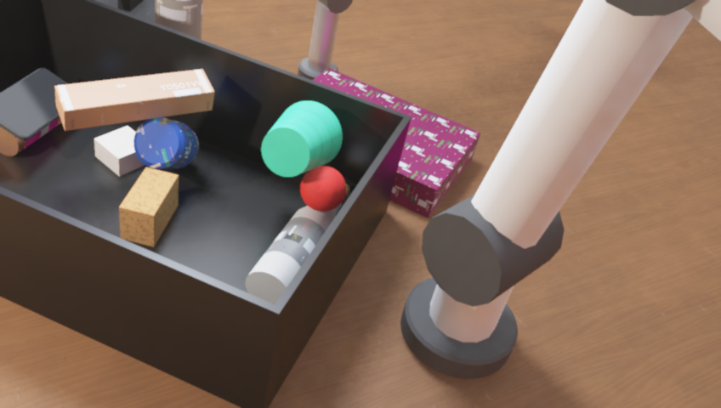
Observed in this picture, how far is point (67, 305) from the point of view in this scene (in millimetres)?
816

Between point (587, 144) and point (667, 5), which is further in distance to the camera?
point (587, 144)

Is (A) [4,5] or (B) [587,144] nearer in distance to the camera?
(B) [587,144]

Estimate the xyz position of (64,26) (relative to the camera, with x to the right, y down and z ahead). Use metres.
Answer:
(-0.448, -0.268, 1.118)

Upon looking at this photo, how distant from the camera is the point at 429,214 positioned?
43.38 inches

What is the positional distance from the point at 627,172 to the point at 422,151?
1.343 ft

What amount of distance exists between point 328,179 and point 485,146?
16.90 inches

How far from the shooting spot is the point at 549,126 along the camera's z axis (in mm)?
675

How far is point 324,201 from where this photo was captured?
0.944m

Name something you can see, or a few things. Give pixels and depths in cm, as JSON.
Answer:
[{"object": "box", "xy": [149, 206], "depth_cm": 93.1}, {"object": "cup", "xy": [302, 139], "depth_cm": 90.7}]

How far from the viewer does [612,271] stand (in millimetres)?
1085

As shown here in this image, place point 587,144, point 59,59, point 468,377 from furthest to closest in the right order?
point 59,59 → point 468,377 → point 587,144

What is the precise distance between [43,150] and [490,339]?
67.9 centimetres

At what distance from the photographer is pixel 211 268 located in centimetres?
94.6

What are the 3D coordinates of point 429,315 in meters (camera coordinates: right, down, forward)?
(0.085, 0.137, 0.907)

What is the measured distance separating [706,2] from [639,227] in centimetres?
70.4

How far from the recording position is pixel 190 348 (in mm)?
774

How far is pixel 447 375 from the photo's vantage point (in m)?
0.881
